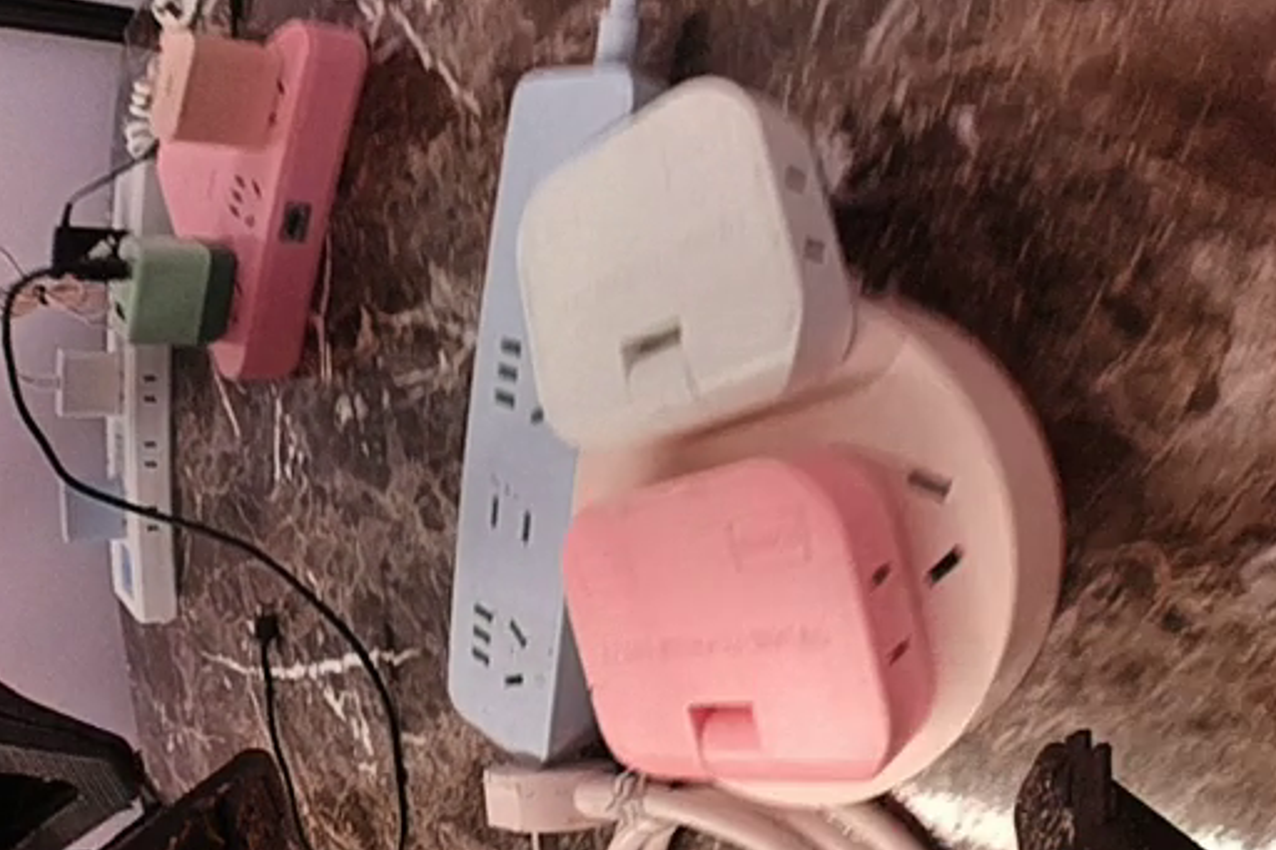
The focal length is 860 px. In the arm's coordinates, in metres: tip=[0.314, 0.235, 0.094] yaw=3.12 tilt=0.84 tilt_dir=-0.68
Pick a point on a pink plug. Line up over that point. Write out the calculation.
Pink plug: pixel (741, 596)
Where the gripper would land: (827, 712)
Offset right in the picture ≈ -0.015 m
Offset up in the picture ≈ 0.018 m
Picture right, in the arm's axes = (cos(yaw), sin(yaw)) = (cos(3.12), sin(3.12)) = (-1.000, 0.022)
Picture up, in the arm's axes = (-sin(yaw), cos(yaw)) = (-0.022, -1.000)
Move = offset right × picture right + offset up × picture up = -0.015 × (-1.000, 0.022) + 0.018 × (-0.022, -1.000) = (0.015, -0.018) m
New position = tip + move = (0.314, 0.235) + (0.015, -0.018) = (0.329, 0.217) m
Length of the move = √(0.015² + (-0.018)²) = 0.023 m
Lined up before moving (within 0.02 m)? 0.023 ≥ 0.02, so no
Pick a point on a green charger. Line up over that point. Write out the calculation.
Green charger: pixel (178, 297)
Where the gripper would land: (827, 712)
Offset right in the picture ≈ -0.278 m
Offset up in the picture ≈ 0.090 m
Picture right, in the arm's axes = (cos(yaw), sin(yaw)) = (cos(3.12), sin(3.12)) = (-1.000, 0.022)
Picture up, in the arm's axes = (-sin(yaw), cos(yaw)) = (-0.022, -1.000)
Move = offset right × picture right + offset up × picture up = -0.278 × (-1.000, 0.022) + 0.090 × (-0.022, -1.000) = (0.276, -0.096) m
New position = tip + move = (0.314, 0.235) + (0.276, -0.096) = (0.590, 0.139) m
Length of the move = √(0.276² + (-0.096)²) = 0.292 m
Lined up before moving (within 0.02 m)? 0.292 ≥ 0.02, so no
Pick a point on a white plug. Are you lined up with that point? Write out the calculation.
White plug: pixel (681, 262)
Where the gripper would land: (827, 712)
Offset right in the picture ≈ -0.029 m
Offset up in the picture ≈ 0.072 m
Picture right, in the arm's axes = (cos(yaw), sin(yaw)) = (cos(3.12), sin(3.12)) = (-1.000, 0.022)
Picture up, in the arm's axes = (-sin(yaw), cos(yaw)) = (-0.022, -1.000)
Move = offset right × picture right + offset up × picture up = -0.029 × (-1.000, 0.022) + 0.072 × (-0.022, -1.000) = (0.027, -0.073) m
New position = tip + move = (0.314, 0.235) + (0.027, -0.073) = (0.341, 0.162) m
Length of the move = √(0.027² + (-0.073)²) = 0.078 m
Lined up (within 0.02 m)? 0.078 ≥ 0.02, so no
